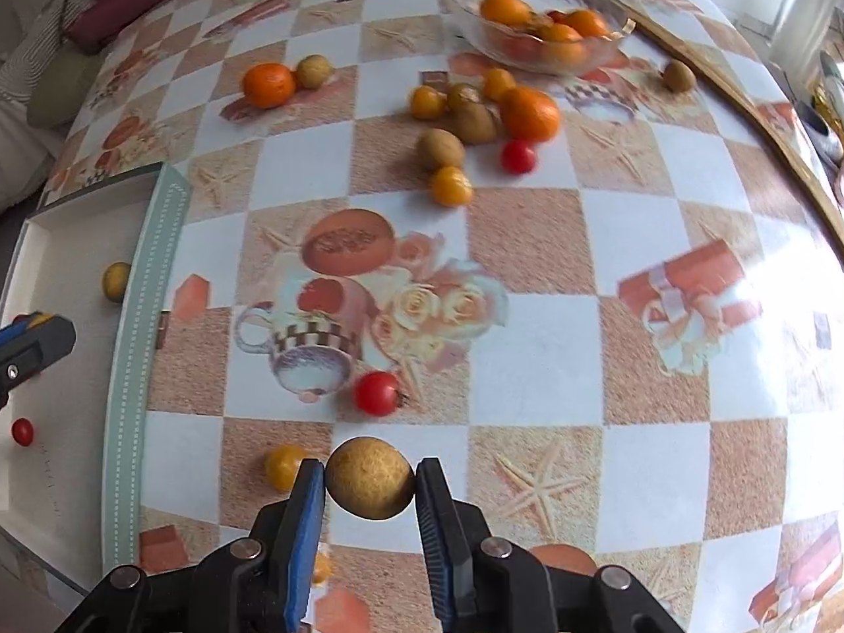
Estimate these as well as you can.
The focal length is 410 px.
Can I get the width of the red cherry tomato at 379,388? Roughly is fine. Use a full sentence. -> Side to side, the width of the red cherry tomato at 379,388 is about 20 millimeters.
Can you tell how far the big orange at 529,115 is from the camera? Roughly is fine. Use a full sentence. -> Looking through the camera, the big orange at 529,115 is about 172 millimeters away.
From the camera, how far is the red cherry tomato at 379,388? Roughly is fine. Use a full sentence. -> The camera is separated from the red cherry tomato at 379,388 by 181 millimeters.
